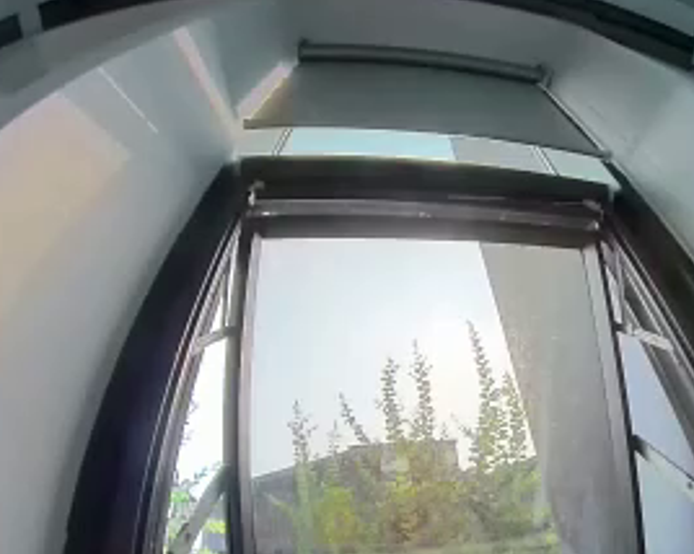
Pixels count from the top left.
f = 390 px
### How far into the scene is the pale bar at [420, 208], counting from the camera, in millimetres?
703 mm

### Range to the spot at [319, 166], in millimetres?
718 mm

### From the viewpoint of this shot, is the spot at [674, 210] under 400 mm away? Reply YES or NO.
NO

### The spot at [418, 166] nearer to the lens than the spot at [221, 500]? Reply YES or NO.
NO

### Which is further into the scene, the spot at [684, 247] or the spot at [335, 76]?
the spot at [335, 76]

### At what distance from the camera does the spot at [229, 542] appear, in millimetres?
522 mm

